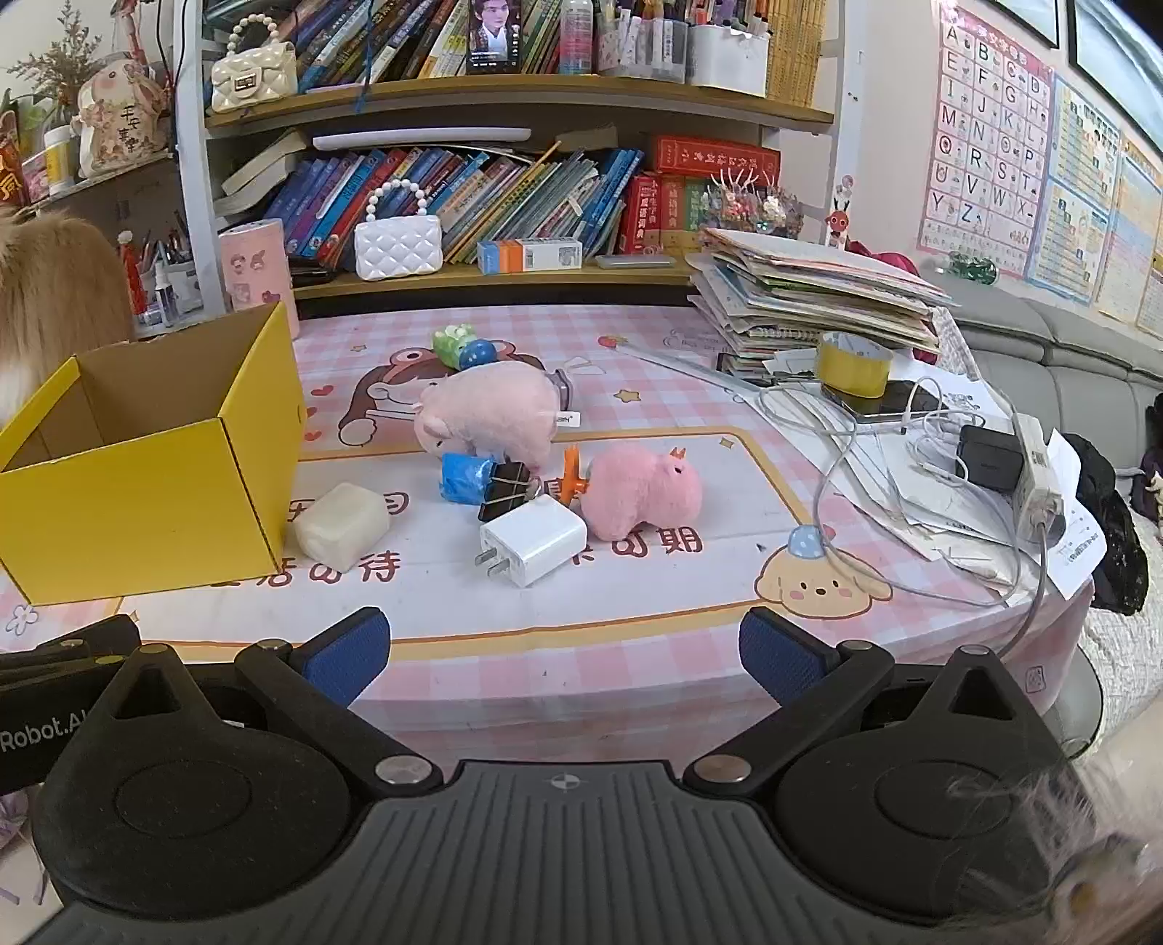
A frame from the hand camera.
**Question:** Horizontally in the camera view, the space between the cream block at (x=342, y=525) and the yellow tape roll lies on which side of the yellow tape roll, right or left?
**Answer:** left

**Question:** Slicing the image top to bottom at a point between the cream block at (x=342, y=525) and the white charger plug, would the white charger plug be in the right or left half?
**Answer:** right

**Question:** In OpenGL-style texture coordinates with v = 0 at the bottom of the image, which has the greater v, the white charger plug or the yellow tape roll?
**Answer:** the yellow tape roll

**Question:** If someone wrongly assumed the yellow tape roll and the cream block at (x=342, y=525) were equally far from the camera, would they overestimate or underestimate how big the cream block at (x=342, y=525) is compared with the yellow tape roll?
**Answer:** overestimate

**Question:** If the image were flipped left-to-right, on which side of the green-blue toy would the yellow tape roll be, left or right?
**Answer:** left

**Question:** If objects were handed over in order from the top of the image to the bottom, which of the yellow tape roll or the cream block at (x=342, y=525) would be handed over last?
**Answer:** the cream block

